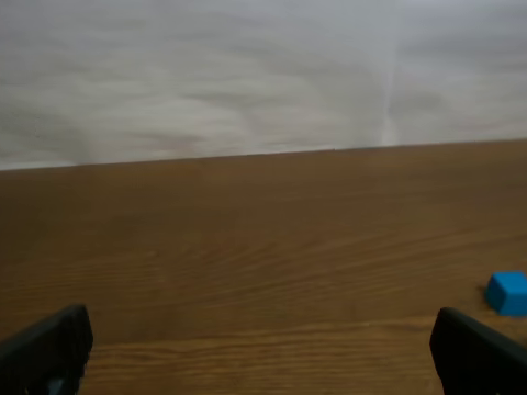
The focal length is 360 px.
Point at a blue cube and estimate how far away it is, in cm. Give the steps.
Pixel: (512, 291)
Opposite edges: (511, 272), (511, 315)
Size in pixels = 315 - 272 = 43 px
Actual size ≈ 3.8 cm
Depth = focal length · actual size / size in pixels = 360 · 3.8 / 43 = 31.8 cm
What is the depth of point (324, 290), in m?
0.35
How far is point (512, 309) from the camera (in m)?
0.31
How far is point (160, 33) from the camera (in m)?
0.54
